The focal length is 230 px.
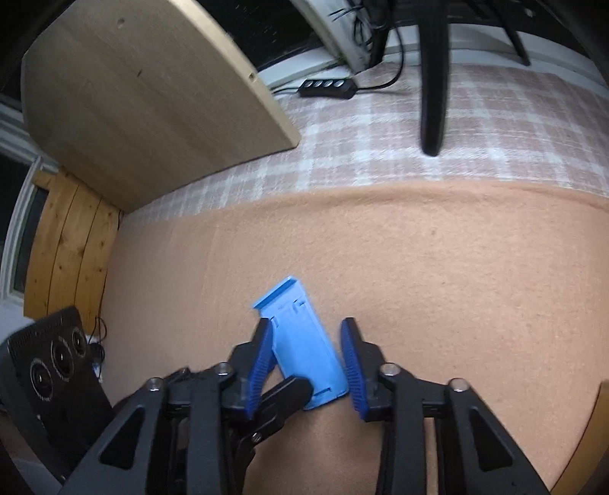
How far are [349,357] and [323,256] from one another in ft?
0.211

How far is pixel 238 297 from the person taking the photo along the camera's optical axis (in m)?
0.169

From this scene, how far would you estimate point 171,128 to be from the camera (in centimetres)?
18.0

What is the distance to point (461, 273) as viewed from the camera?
0.096 m

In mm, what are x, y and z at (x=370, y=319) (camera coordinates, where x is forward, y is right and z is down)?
(115, 33, 29)

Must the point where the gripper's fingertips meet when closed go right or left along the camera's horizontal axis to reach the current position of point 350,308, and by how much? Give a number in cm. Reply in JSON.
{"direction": "right", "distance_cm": 2.3}

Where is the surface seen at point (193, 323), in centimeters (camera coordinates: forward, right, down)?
(19.4, -10.3, 5.6)

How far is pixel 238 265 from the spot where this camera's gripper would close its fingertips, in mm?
80

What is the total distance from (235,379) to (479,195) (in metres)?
0.142

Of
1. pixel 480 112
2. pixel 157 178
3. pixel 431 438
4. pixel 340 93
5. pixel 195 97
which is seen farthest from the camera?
pixel 157 178

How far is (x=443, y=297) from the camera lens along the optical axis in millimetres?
98

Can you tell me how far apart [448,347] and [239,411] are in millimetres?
93

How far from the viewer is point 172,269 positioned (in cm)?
24.0

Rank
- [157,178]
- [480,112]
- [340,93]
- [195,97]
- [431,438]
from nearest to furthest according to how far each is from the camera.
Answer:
[431,438], [480,112], [195,97], [340,93], [157,178]

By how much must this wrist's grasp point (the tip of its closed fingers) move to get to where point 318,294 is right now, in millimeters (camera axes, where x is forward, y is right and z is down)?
(6, 6, -19)

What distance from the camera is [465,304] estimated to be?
9.1 centimetres

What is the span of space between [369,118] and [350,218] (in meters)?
0.088

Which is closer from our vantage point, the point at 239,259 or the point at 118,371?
the point at 239,259

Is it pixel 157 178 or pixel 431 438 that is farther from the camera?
pixel 157 178

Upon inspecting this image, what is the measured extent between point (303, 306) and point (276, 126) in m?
0.139

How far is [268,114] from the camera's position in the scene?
15.3cm

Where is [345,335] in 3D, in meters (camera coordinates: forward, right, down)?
(0.105, 0.019, 0.034)

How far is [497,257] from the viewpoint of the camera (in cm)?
8.7

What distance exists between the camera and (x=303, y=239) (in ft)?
0.494

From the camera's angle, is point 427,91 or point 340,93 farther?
point 340,93

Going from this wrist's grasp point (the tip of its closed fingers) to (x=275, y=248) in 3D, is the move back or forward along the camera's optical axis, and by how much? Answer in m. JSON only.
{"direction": "forward", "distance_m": 0.033}

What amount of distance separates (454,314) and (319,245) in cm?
8.7
